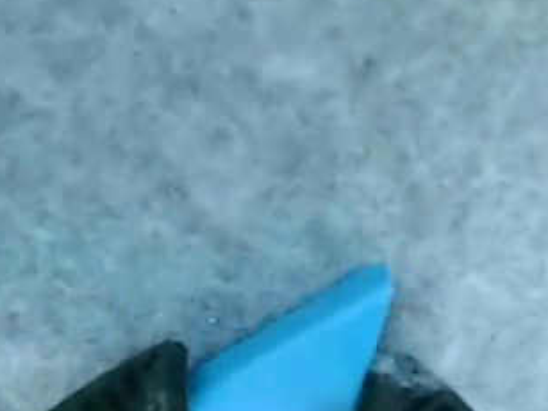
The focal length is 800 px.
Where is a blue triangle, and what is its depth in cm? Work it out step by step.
Position in the image: (291, 388)
Opposite edges: (199, 364), (355, 408)
Size in pixels = √((355 − 199)² + (408 − 364)²) = 162 px
Real size ≈ 2.3 cm
Distance = focal length × real size / size in pixels = 800 × 2.3 / 162 = 11.4 cm
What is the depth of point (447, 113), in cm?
10.3
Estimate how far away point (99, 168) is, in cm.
10.7
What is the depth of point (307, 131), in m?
0.104
